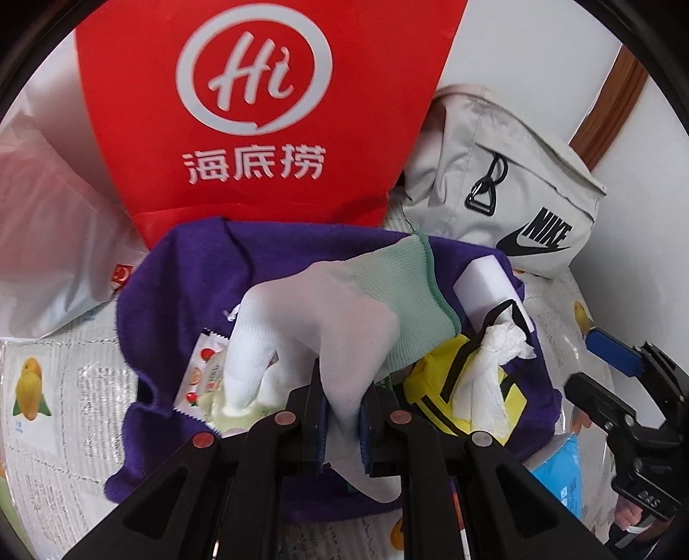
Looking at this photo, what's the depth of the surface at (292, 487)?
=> 13.5cm
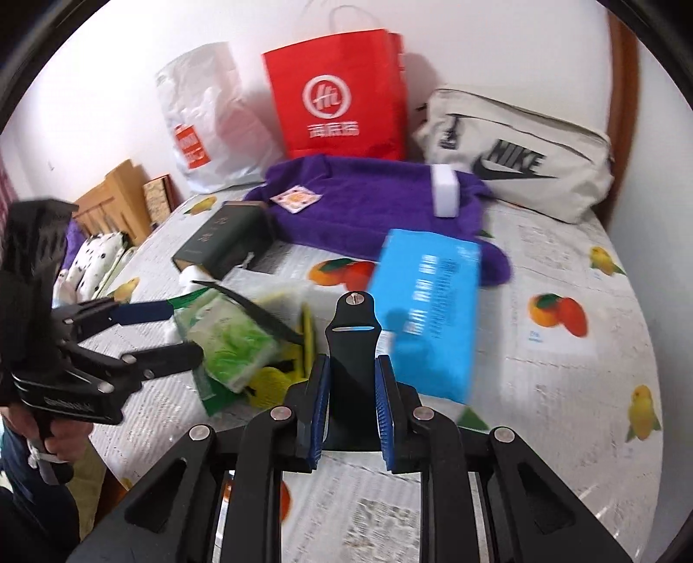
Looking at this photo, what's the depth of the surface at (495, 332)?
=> 22.6cm
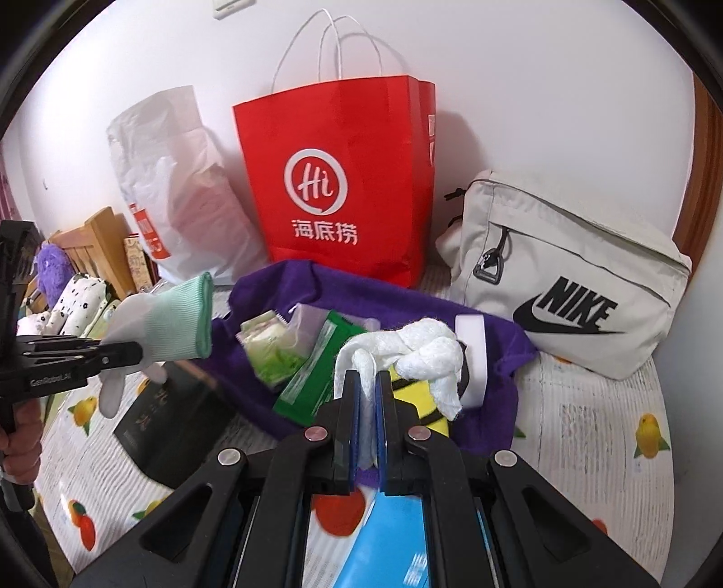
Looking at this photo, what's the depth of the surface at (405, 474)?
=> 6.5cm
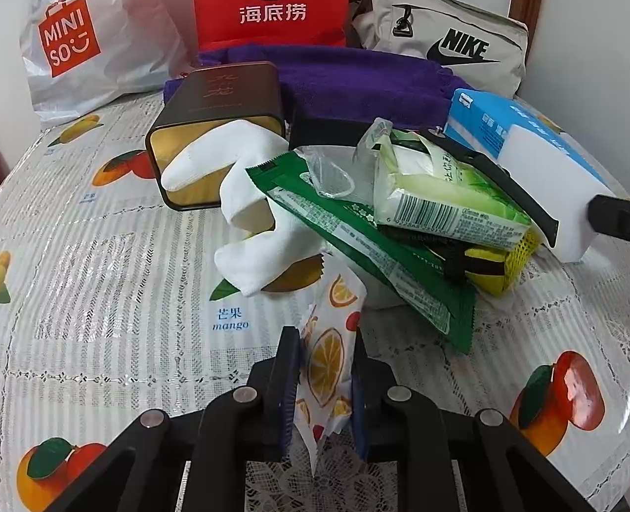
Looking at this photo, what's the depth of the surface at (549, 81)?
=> 47.8cm
